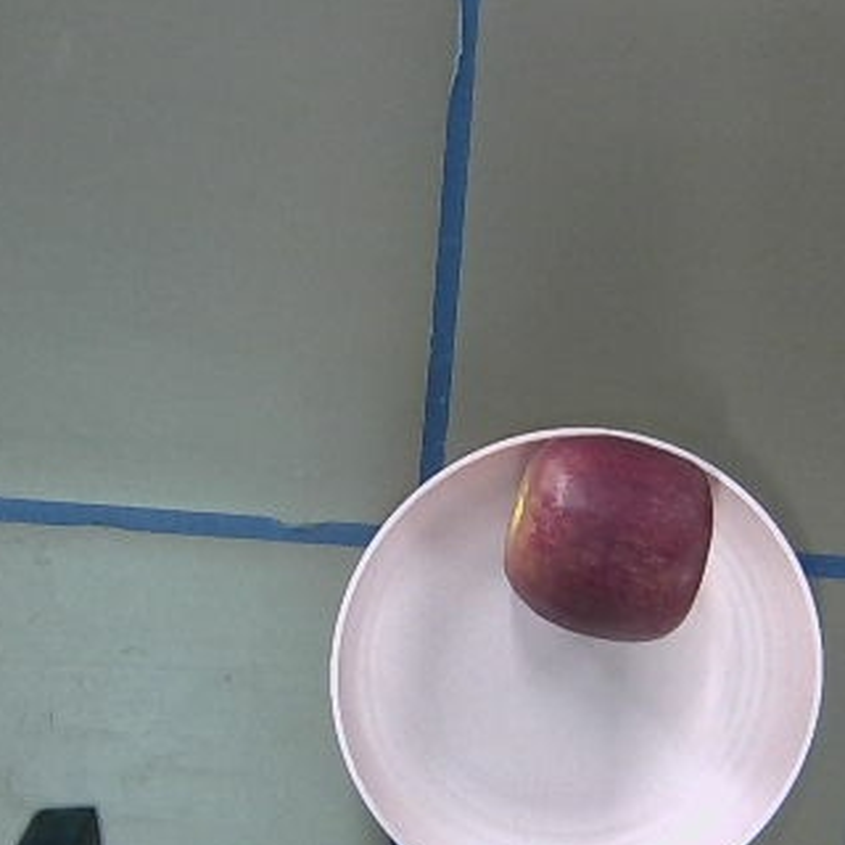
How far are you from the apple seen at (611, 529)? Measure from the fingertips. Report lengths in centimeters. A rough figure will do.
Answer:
29
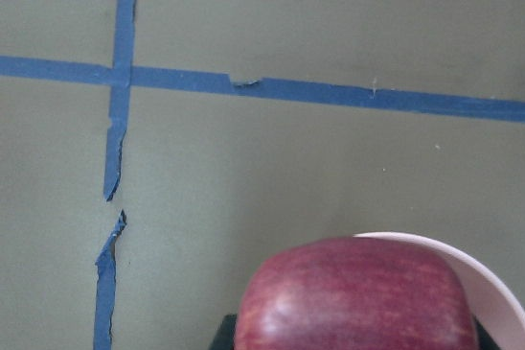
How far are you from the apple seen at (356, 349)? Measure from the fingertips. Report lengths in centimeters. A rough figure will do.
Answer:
5
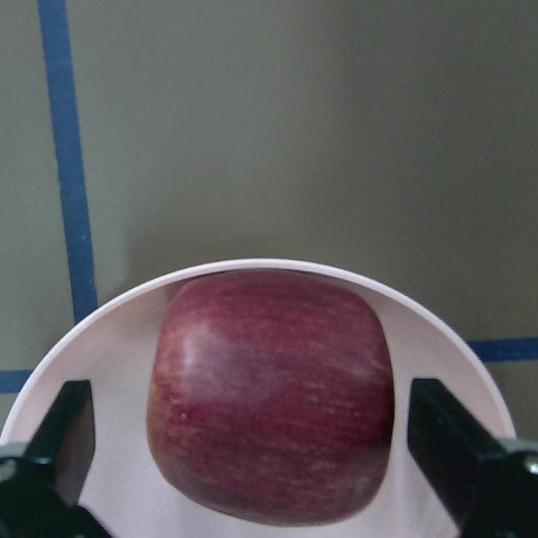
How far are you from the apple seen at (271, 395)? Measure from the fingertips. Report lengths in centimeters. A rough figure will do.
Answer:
3
